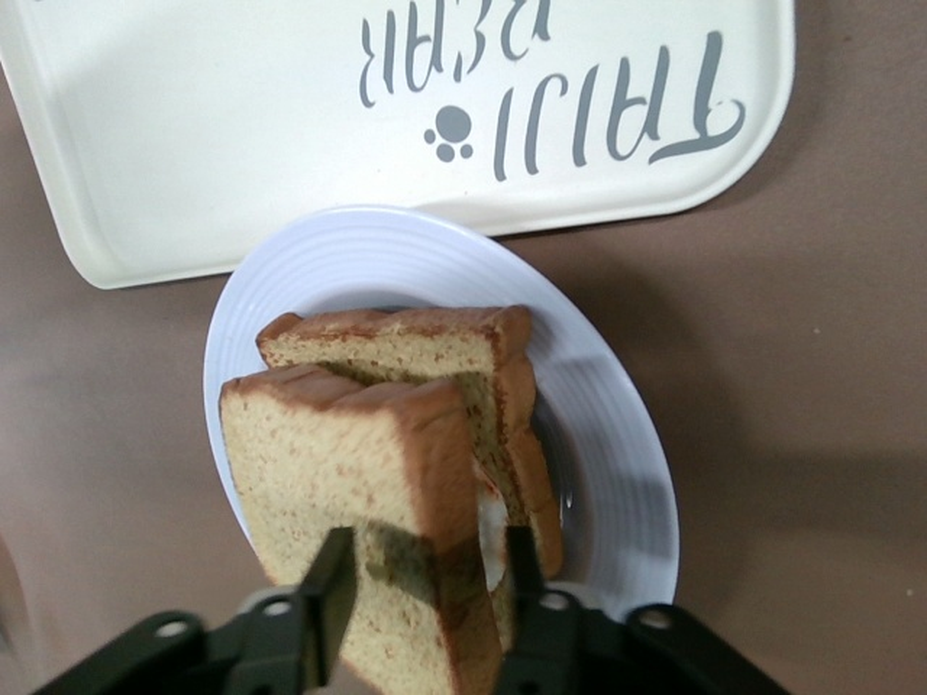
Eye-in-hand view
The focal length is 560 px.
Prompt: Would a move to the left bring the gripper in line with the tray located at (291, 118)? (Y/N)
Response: Y.

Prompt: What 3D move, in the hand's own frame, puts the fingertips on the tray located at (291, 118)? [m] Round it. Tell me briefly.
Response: You'd move 0.06 metres left, 0.15 metres up and 0.09 metres forward.

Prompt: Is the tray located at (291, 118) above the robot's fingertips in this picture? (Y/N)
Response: Y.

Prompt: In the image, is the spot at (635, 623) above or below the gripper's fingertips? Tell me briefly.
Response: In the image, the spot at (635, 623) is below the gripper's fingertips.

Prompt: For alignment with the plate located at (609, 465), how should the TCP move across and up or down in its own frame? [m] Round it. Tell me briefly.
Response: Shift 0.06 metres right and 0.02 metres up.

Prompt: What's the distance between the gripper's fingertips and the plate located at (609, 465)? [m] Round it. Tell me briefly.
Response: Approximately 0.06 metres.

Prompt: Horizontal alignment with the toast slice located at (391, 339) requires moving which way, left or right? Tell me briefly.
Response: left

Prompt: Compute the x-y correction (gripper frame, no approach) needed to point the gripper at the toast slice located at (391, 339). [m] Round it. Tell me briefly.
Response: You'd move 0.01 metres left and 0.06 metres up.

